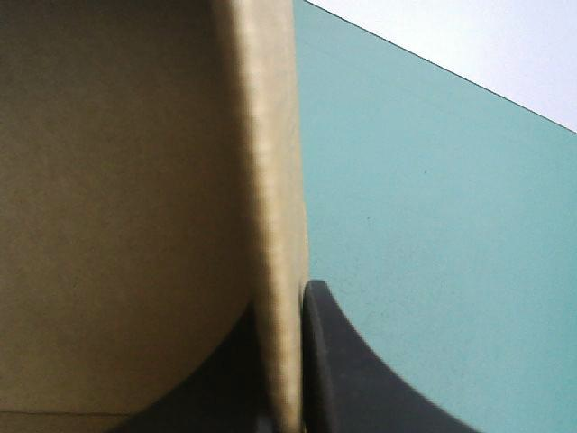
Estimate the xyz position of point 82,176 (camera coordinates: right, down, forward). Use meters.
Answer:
(-0.072, -0.007, 0.157)

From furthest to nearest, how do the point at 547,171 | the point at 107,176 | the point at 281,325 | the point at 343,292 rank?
the point at 547,171
the point at 343,292
the point at 107,176
the point at 281,325

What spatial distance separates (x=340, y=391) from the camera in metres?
0.07

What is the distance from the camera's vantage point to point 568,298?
46.4 cm

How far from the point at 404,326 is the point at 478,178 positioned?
0.19 metres

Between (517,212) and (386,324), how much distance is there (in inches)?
8.01

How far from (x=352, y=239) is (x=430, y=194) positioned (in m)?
0.10

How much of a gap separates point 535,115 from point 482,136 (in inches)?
3.44

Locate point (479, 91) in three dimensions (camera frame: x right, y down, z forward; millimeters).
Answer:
(224, -121, 524)

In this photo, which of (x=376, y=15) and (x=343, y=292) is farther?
(x=376, y=15)

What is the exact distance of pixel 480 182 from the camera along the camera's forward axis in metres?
0.48

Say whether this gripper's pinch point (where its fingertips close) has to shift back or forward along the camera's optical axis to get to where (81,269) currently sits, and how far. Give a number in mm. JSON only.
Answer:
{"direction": "forward", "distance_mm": 46}

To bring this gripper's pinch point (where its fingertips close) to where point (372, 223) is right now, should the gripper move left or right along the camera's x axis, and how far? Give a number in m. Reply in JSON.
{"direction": "right", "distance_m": 0.081}

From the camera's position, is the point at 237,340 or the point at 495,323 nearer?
the point at 237,340

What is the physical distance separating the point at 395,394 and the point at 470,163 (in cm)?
45.8

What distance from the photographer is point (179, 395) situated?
68 millimetres

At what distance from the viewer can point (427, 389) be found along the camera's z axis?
0.39 m

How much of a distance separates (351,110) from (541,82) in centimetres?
26.3

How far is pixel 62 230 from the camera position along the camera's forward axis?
164mm

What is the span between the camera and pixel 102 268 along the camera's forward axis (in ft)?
0.55

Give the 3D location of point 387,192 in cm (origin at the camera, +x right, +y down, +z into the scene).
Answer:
(10.0, -0.3, 44.5)

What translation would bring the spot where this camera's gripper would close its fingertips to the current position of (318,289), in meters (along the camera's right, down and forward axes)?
(0.007, -0.009, -0.010)

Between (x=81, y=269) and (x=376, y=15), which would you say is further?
(x=376, y=15)

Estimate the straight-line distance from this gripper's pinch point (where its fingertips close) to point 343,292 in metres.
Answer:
0.28

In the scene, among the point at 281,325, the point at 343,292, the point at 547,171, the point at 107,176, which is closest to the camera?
the point at 281,325

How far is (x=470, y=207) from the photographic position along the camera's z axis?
1.530 ft

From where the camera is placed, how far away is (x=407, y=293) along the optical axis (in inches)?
16.37
